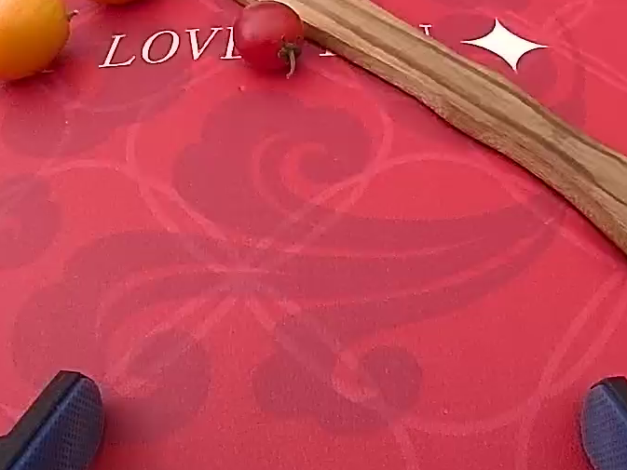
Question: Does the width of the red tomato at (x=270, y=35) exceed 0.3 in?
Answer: Yep.

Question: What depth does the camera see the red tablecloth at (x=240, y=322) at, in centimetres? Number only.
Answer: 12.3

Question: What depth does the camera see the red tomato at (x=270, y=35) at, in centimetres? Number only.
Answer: 15.9

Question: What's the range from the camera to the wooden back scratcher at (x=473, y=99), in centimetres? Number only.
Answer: 15.3

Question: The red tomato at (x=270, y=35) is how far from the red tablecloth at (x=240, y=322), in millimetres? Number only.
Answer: 84

